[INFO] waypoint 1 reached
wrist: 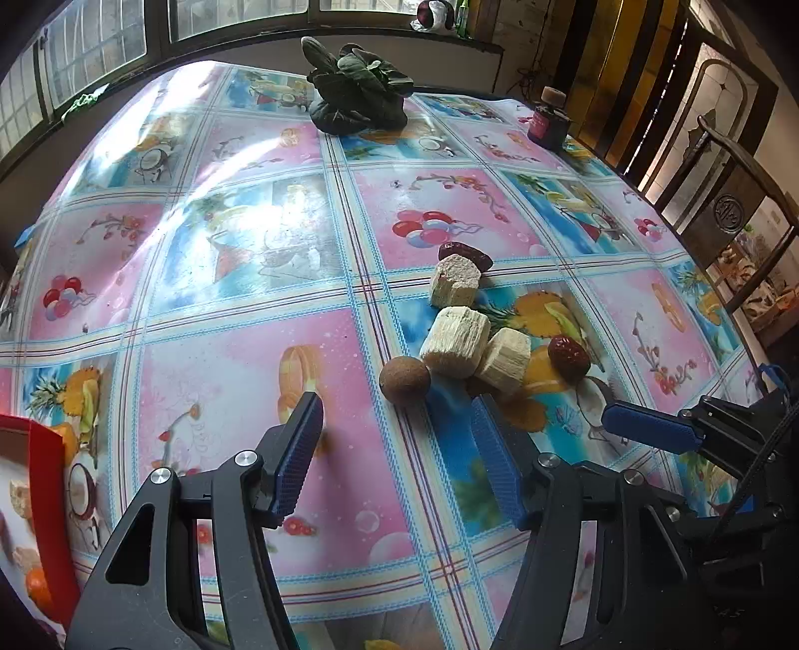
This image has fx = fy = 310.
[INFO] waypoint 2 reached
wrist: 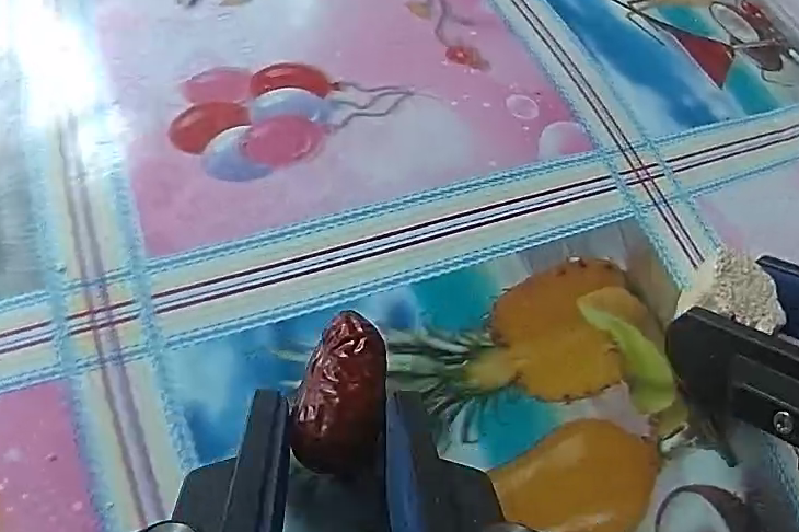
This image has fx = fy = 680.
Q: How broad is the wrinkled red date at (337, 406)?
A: 1.6 centimeters
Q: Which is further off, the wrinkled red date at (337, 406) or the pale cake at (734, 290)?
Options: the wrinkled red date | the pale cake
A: the pale cake
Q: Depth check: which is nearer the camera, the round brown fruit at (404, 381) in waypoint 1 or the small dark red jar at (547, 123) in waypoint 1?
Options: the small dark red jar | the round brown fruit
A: the round brown fruit
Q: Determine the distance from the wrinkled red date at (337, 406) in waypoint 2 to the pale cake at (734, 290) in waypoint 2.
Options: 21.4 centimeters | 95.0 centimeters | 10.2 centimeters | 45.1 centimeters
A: 10.2 centimeters
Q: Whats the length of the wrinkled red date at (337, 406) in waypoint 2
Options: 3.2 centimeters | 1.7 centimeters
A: 3.2 centimeters
